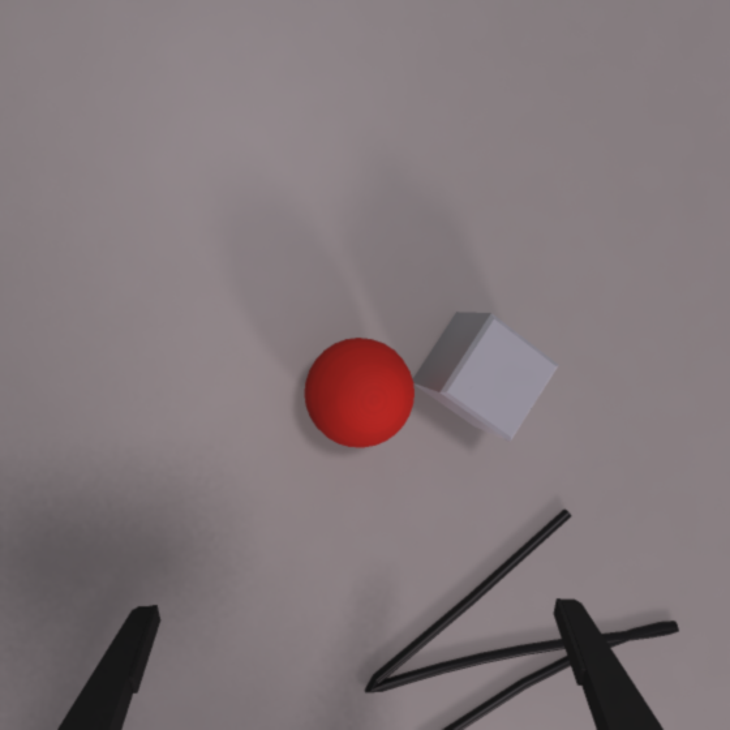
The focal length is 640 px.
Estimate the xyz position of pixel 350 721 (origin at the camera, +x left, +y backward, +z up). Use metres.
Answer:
(0.006, -0.239, -0.133)

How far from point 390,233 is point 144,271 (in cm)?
8.4

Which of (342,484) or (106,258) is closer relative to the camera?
(106,258)

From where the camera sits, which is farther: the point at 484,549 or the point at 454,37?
the point at 484,549

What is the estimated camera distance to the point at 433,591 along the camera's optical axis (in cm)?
24.3

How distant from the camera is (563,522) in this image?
25.1 centimetres

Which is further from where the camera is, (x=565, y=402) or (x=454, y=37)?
(x=565, y=402)

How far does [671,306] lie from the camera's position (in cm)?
25.9

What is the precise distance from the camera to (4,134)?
19.1 centimetres

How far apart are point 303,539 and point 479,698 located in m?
0.100

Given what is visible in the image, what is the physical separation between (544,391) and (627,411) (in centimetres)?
3.9

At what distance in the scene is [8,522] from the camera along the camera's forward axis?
201 mm

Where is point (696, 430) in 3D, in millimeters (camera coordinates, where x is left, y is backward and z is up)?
(-139, -268, -28)

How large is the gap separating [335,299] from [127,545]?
0.108m

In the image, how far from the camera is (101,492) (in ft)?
0.682

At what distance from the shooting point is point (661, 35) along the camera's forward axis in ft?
0.809

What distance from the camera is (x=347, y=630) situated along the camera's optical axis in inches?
9.26
